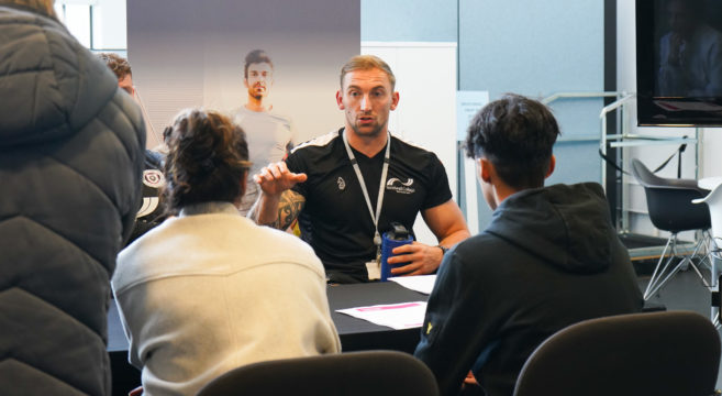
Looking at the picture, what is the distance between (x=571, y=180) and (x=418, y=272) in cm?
454

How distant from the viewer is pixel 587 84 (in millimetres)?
6973

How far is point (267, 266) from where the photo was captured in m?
1.50

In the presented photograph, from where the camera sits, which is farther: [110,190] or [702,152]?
[702,152]

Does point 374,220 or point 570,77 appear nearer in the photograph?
point 374,220

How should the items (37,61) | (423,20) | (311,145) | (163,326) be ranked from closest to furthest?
(37,61), (163,326), (311,145), (423,20)

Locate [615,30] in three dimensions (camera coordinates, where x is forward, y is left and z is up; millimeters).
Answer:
(7117, -2207, 1451)

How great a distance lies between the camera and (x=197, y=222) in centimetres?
158

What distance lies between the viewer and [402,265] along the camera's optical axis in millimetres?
2639

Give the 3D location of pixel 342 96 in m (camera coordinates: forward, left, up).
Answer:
(3.15, 0.07, 0.39)

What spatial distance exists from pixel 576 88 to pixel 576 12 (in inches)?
24.9

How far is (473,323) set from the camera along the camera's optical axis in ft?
5.31

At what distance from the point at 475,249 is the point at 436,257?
1.05 metres

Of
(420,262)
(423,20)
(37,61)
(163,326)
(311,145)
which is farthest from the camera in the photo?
(423,20)

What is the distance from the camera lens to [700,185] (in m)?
3.74

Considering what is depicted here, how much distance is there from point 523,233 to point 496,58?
5.12m

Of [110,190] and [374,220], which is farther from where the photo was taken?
[374,220]

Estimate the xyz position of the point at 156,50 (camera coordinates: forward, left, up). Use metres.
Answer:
(3.49, 0.87, 0.63)

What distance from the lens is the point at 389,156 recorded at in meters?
3.13

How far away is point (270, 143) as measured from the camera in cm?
358

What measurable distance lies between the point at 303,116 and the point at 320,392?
252cm

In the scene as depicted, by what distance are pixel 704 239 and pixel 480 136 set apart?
4.37 metres

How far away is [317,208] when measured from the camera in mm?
3055
